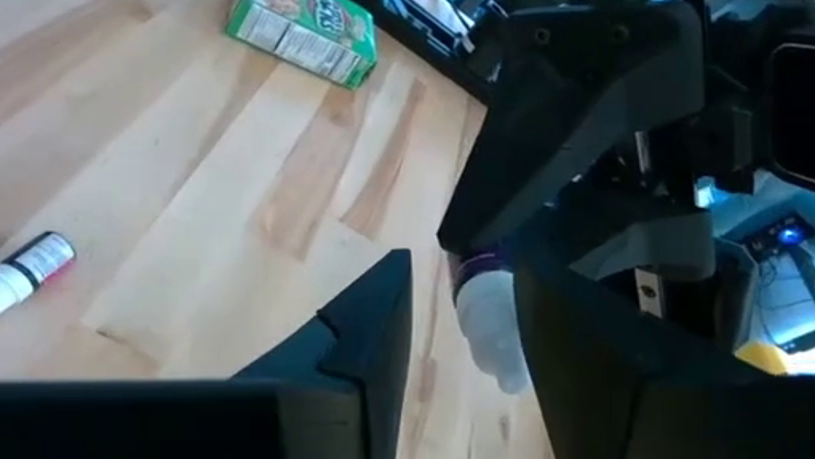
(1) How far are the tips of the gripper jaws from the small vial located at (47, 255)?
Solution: The small vial located at (47, 255) is 0.220 meters away.
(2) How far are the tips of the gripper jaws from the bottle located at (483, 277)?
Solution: The bottle located at (483, 277) is 0.008 meters away.
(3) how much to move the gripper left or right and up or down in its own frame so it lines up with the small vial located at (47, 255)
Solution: The in-plane displacement from the gripper axis to the small vial located at (47, 255) amounts to 0.182 meters to the left and 0.054 meters down.
